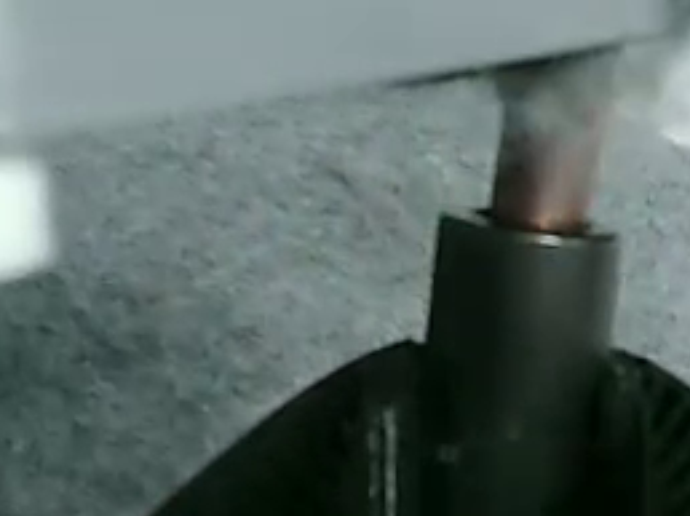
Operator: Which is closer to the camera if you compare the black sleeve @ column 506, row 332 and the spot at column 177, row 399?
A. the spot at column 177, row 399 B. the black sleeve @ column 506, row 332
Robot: B
